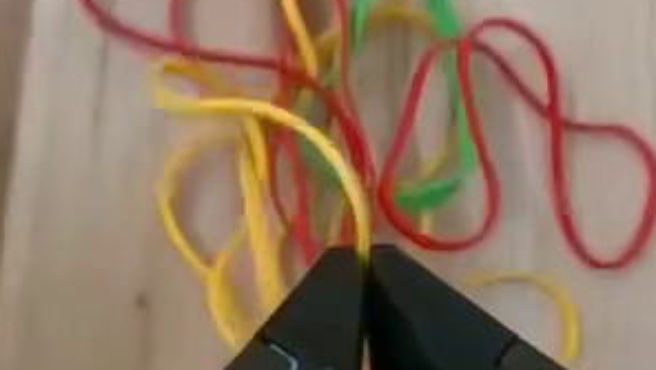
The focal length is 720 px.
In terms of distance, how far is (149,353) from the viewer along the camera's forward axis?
0.158 meters

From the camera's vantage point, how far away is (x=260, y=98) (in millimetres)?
177

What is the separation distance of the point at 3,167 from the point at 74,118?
1.9 cm

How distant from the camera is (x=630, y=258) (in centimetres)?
20.1

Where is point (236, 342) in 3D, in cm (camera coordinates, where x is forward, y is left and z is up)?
(16.4, 2.1, -3.6)

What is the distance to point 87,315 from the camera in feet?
0.509

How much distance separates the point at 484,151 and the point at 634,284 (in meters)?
0.057

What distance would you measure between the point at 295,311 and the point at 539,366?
0.027 meters

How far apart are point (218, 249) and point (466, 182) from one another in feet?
0.222

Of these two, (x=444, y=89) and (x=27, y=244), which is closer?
(x=27, y=244)

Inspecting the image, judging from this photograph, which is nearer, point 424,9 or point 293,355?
point 293,355

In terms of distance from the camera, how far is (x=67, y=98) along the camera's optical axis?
0.163m

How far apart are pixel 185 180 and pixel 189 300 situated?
0.028 metres

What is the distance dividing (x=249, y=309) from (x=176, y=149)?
4.1 cm

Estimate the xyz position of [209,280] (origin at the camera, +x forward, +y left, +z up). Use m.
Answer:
(0.165, 0.027, -0.022)

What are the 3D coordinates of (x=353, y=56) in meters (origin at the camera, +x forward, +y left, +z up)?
(0.187, -0.006, 0.034)

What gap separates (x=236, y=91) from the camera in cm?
17.5

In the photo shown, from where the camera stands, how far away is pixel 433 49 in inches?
7.66

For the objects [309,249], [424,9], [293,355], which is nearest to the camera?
[293,355]

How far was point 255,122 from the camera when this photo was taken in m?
0.175

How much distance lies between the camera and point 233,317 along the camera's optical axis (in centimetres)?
16.5

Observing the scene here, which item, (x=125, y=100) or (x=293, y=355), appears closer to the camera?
(x=293, y=355)

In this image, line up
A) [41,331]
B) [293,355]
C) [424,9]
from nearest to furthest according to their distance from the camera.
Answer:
[293,355]
[41,331]
[424,9]
